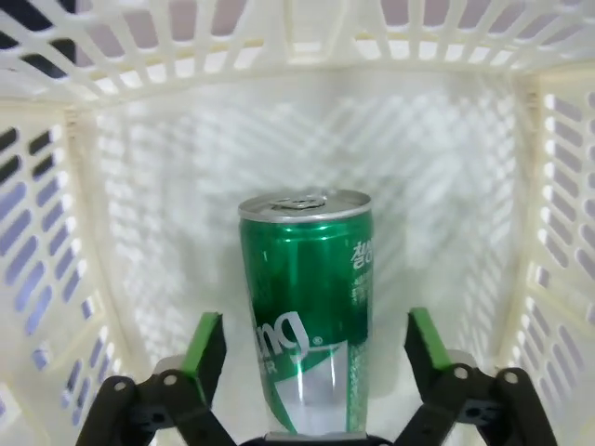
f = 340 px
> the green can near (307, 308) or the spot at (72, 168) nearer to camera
It's the green can near (307, 308).
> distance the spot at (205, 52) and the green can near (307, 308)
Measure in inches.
Estimated: 3.5 inches.
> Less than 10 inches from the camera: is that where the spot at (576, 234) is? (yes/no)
Yes
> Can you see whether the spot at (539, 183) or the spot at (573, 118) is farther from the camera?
The spot at (539, 183) is further.
